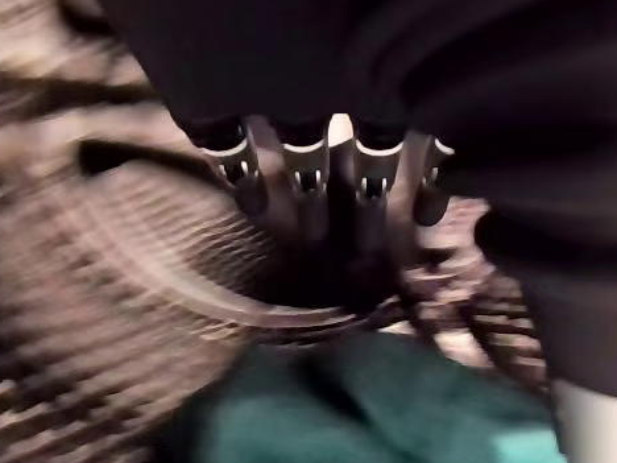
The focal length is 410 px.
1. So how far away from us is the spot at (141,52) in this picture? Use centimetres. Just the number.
8.4
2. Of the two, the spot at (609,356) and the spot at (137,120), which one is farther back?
spot at (137,120)
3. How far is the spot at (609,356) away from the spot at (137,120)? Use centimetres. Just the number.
17.1
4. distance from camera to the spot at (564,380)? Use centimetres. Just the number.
7.4
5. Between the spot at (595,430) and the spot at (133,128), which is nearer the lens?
spot at (595,430)
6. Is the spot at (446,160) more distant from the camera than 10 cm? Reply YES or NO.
NO
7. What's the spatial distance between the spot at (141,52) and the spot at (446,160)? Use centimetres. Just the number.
5.9
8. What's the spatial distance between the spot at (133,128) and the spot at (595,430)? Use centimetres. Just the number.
17.7
